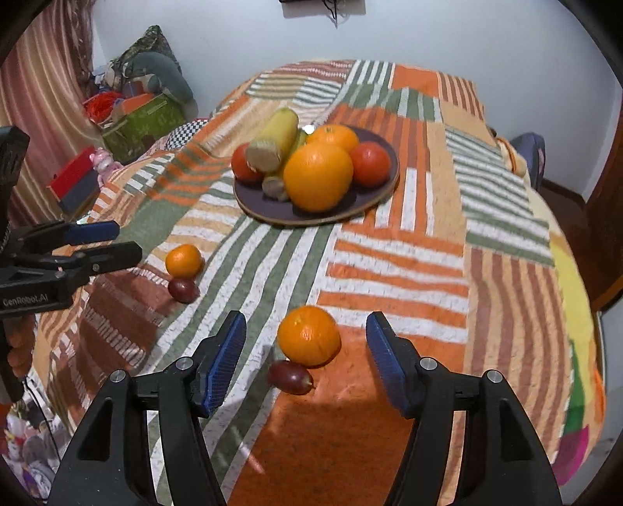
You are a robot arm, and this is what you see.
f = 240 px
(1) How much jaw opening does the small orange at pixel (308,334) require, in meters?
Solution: 0.04 meters
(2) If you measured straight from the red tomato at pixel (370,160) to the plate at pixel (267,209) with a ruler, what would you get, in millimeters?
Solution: 113 millimeters
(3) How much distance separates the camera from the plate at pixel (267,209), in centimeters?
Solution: 24 centimeters
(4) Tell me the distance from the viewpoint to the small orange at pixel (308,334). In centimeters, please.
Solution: 13 centimeters
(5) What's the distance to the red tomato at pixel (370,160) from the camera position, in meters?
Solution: 0.21 meters
